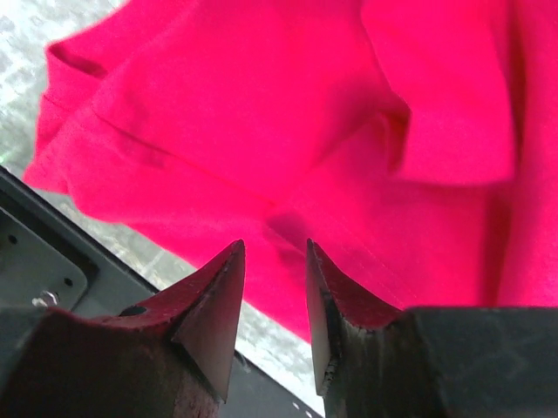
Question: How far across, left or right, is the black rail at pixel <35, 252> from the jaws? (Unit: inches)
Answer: left: 5.7 in

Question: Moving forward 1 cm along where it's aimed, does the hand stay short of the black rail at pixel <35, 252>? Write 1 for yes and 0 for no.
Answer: 1

